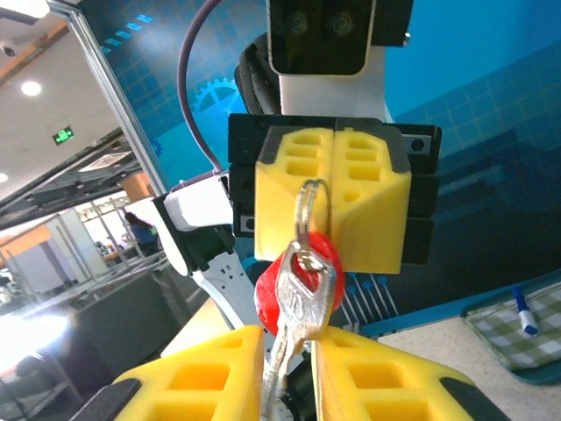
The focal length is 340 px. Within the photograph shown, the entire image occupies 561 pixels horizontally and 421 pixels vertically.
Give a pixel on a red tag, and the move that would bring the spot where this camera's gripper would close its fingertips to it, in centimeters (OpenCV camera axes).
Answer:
(267, 307), offset (-0.5, -1.0, -0.2)

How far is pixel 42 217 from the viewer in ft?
14.762

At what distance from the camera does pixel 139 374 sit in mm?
66

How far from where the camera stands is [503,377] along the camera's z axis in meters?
0.500

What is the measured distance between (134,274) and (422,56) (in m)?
3.500

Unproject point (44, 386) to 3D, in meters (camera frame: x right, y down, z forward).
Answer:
(-1.897, 1.376, 2.714)

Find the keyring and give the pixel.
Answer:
[308,204]

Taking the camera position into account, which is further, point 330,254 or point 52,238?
point 52,238

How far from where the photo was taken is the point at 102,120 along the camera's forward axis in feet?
13.855

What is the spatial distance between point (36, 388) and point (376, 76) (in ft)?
11.473

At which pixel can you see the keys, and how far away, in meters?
[298,299], 0.081 meters

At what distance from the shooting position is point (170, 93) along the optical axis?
0.763 metres

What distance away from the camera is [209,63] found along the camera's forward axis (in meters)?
0.724

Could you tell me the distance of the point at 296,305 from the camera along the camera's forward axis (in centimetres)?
8.2

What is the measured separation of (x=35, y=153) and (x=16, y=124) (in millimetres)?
464

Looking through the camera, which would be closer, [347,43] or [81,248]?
[347,43]

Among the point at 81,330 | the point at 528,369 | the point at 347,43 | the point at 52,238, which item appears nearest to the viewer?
the point at 347,43

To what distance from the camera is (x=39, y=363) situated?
270.3cm

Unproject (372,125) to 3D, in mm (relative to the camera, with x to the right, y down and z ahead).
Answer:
(37, -36, 140)

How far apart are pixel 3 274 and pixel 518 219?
17.570 ft
